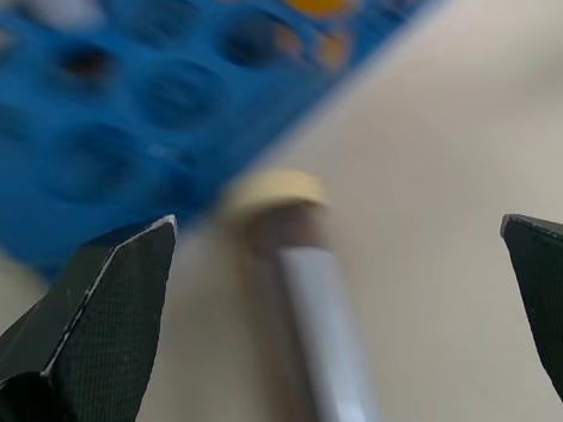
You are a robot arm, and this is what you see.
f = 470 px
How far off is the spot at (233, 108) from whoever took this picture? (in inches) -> Along the camera's viewing axis, the spot at (233, 108) is 6.7 inches out.
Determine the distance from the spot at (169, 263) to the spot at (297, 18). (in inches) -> The segment joining the spot at (169, 263) and the spot at (297, 18) has a length of 4.7 inches.
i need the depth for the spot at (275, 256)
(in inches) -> The camera is separated from the spot at (275, 256) by 6.0 inches.
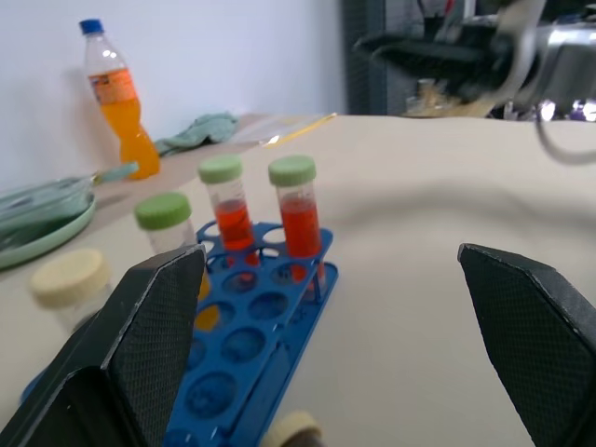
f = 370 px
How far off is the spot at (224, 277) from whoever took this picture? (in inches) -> Along the camera's viewing axis, the spot at (224, 277) is 10.8 inches out.
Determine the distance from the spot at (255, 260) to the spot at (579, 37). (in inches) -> The segment joining the spot at (255, 260) and the spot at (579, 37) has a length of 11.6 inches.
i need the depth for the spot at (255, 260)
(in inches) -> The camera is separated from the spot at (255, 260) by 11.8 inches.
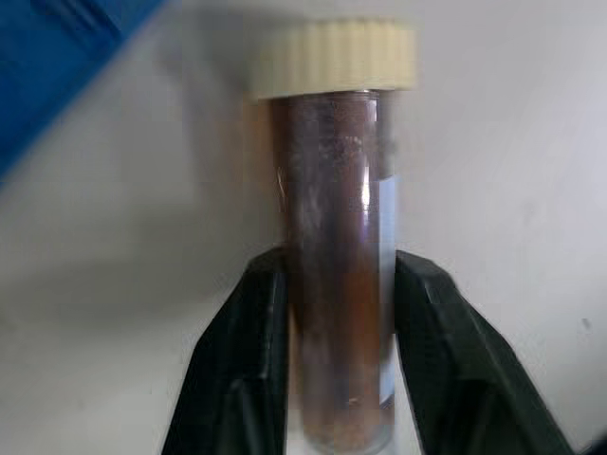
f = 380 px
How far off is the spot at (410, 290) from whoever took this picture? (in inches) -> Along the camera's viewing axis, the spot at (410, 290) is 3.1 inches out.
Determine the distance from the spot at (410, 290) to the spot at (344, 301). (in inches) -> The segment joining the spot at (410, 290) and the spot at (344, 301) has a length of 0.6 inches.
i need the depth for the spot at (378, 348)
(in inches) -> The camera is separated from the spot at (378, 348) by 3.5 inches.
